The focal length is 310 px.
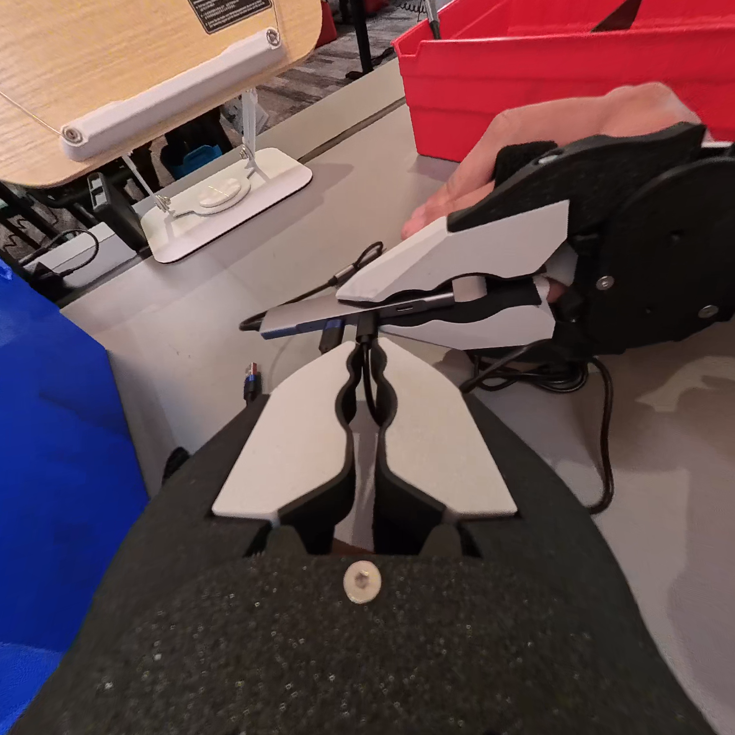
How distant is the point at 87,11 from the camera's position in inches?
9.52

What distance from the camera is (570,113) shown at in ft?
0.398

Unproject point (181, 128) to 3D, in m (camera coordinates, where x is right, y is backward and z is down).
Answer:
(-0.947, -1.571, -1.216)

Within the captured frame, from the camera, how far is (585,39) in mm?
205

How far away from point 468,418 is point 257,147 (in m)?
0.594

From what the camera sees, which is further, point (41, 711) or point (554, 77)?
point (554, 77)

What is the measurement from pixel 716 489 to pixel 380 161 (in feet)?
1.390

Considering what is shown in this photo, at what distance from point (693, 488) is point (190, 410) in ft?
1.031

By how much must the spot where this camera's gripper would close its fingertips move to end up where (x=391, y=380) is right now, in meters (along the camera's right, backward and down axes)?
(0.009, 0.043, 0.014)

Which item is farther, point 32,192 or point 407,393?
point 32,192

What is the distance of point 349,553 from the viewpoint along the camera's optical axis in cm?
16.8

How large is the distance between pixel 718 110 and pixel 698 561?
0.262 m

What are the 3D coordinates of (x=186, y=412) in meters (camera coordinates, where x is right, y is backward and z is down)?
(-0.143, -0.245, 0.036)

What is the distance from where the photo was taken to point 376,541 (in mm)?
168

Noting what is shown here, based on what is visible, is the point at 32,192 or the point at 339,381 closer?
the point at 339,381

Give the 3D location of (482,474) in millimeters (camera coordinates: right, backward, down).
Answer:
(26, -71, 24)

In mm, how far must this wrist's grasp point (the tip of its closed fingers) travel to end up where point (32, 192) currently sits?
1817

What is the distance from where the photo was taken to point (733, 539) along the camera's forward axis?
0.449 feet

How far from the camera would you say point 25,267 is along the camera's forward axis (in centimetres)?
38.3

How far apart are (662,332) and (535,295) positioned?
0.054 m

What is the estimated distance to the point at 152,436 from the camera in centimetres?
24.0

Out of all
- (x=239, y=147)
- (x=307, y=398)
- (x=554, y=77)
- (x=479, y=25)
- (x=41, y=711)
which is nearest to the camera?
(x=41, y=711)

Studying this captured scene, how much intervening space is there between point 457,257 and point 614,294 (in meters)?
0.063

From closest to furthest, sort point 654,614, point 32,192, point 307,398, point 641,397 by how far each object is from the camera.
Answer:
point 307,398 < point 654,614 < point 641,397 < point 32,192

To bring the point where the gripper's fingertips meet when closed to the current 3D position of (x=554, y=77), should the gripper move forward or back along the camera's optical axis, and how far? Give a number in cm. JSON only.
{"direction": "forward", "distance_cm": 8.9}

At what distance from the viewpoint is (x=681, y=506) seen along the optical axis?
14.7 cm

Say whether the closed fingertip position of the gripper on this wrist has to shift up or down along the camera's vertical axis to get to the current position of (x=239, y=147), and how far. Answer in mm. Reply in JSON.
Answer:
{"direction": "up", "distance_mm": 359}
